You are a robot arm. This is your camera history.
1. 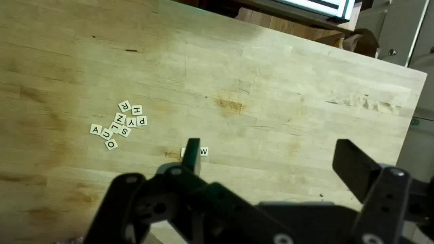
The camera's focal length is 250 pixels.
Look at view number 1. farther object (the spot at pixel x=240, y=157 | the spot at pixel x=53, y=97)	the spot at pixel x=240, y=157
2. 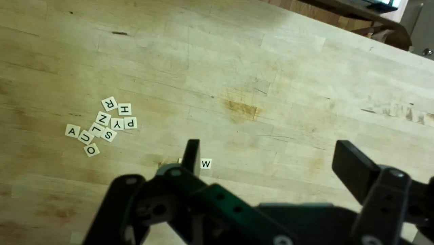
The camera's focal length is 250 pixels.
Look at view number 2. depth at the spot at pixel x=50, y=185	402 mm
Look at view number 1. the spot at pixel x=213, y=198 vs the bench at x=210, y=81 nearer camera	the spot at pixel x=213, y=198
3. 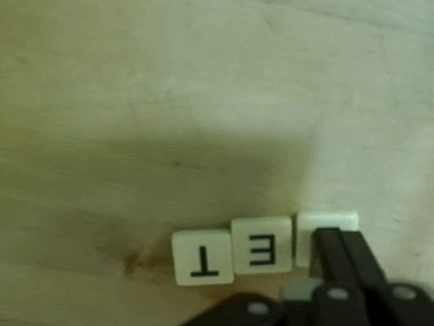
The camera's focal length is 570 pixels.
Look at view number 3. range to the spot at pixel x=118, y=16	155 mm
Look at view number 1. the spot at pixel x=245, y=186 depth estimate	571 mm
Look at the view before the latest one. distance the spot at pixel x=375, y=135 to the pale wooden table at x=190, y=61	373 mm
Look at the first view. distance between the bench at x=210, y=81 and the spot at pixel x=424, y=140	964 mm
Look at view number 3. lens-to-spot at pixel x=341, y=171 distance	171 mm
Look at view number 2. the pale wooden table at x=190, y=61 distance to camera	388 mm
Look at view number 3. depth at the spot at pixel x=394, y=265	184 mm
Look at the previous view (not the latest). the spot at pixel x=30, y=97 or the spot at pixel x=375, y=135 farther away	the spot at pixel x=375, y=135
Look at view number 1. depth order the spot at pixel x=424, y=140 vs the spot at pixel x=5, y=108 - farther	the spot at pixel x=424, y=140
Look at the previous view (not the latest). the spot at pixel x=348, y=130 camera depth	462 mm
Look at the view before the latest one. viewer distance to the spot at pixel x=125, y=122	392 mm
